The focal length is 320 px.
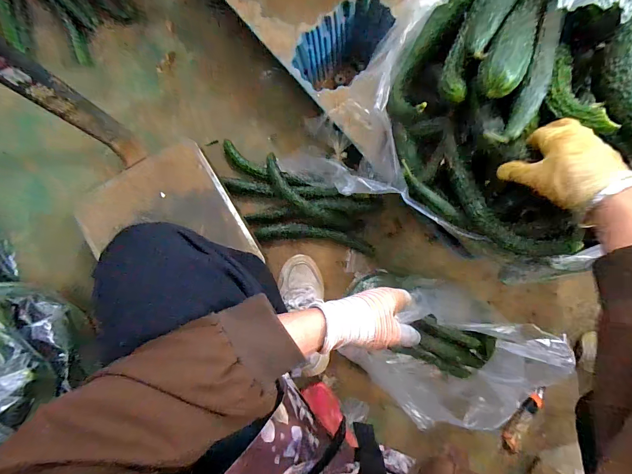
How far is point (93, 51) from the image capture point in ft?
2.583

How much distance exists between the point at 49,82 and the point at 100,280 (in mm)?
401

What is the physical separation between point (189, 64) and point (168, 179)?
0.331 meters

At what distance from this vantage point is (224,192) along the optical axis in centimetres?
67.0

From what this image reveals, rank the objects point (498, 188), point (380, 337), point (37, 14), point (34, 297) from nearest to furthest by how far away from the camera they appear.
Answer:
point (380, 337)
point (498, 188)
point (34, 297)
point (37, 14)

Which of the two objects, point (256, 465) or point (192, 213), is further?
point (192, 213)

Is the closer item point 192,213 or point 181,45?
point 192,213

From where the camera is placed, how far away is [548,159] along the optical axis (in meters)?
0.350

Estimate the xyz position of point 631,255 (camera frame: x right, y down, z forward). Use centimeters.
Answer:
(29.0, 1.7, 29.2)

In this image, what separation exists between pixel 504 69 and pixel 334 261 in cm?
49.2

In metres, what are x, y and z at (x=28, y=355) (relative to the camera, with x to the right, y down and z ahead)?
(-0.476, 0.197, 0.528)

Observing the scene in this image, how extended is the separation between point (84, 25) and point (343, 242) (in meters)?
0.823

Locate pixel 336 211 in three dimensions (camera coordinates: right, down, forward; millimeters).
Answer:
(46, -58, 731)

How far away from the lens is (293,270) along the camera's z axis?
0.718 m

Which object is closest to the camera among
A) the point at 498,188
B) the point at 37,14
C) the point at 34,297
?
the point at 498,188

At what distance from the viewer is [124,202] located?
0.673 metres

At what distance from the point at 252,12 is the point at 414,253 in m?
0.635

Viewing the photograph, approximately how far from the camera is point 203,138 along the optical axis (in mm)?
789

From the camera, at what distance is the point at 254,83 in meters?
0.805

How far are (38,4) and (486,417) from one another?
1.290 meters

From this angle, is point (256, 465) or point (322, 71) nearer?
point (256, 465)

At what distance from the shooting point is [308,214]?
72.8cm

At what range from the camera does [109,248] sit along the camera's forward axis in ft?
1.089
